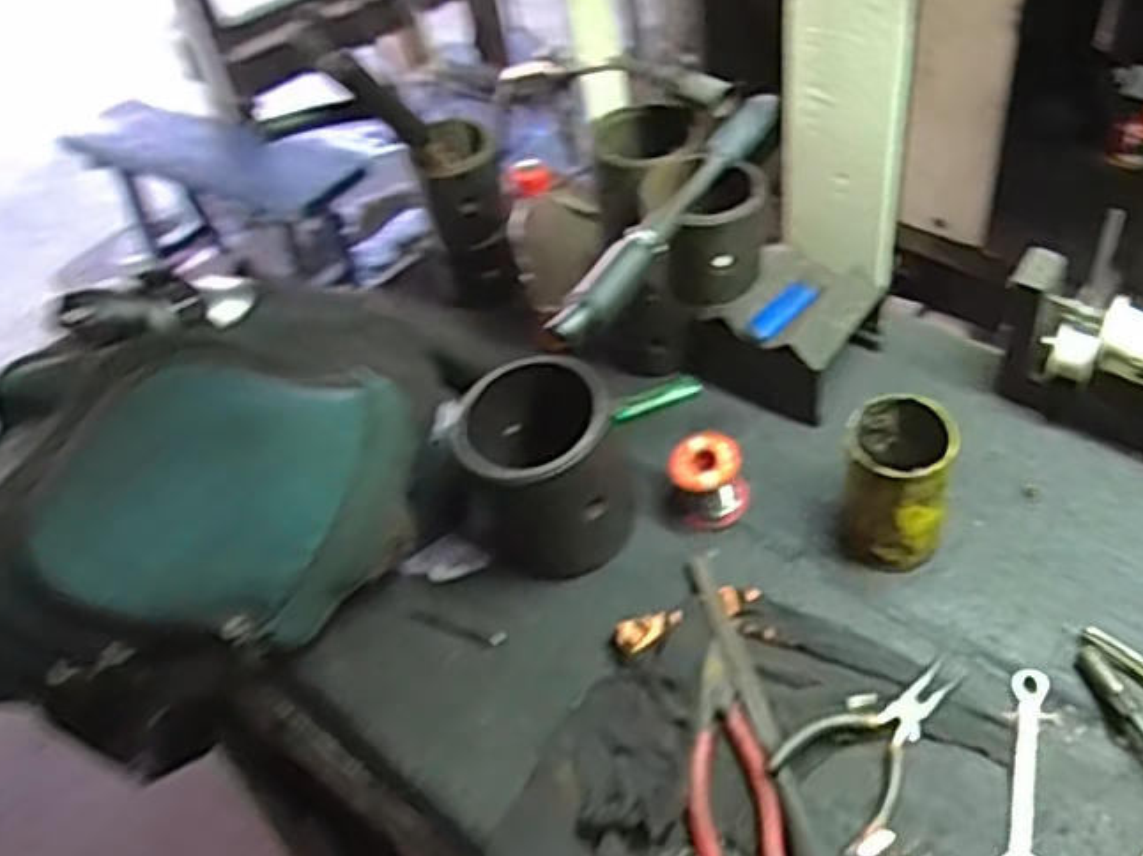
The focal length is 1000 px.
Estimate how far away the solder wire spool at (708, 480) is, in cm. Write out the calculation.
Edge pixels: (706, 430), (706, 530)
Real size ~ 7.8 cm
Size in the image = 530 - 430 = 100 px
Distance from the camera = focal length * real size / size in the image = 1000 * 7.8 / 100 = 78.0 cm
